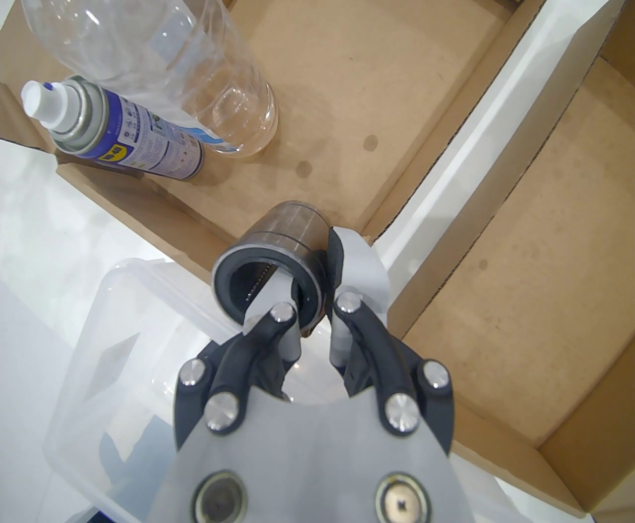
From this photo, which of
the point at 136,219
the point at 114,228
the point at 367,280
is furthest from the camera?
the point at 114,228

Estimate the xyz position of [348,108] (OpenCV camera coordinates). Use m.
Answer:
(0.026, -0.114, 0.185)

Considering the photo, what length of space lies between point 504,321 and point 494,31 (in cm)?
23.1

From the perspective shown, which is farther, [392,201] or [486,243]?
[486,243]

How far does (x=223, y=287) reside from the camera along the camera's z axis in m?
0.104

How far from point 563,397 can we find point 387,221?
24.3cm

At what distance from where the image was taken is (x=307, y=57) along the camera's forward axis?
7.21 inches

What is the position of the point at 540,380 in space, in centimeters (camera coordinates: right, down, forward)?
(19.9, 11.4, 19.5)

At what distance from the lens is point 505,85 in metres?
0.172

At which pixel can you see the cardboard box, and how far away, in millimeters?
(347,74), 182 millimeters

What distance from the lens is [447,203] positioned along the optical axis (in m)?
0.188

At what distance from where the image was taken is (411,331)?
202 mm

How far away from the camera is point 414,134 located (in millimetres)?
182

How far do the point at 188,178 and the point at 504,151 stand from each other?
0.831 feet

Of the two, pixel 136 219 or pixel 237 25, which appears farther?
pixel 237 25

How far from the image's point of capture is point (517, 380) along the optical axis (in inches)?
7.76

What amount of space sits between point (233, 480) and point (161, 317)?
231mm

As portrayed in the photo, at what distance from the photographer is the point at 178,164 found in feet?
0.581

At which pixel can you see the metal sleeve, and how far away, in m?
(283,237), 0.104 m
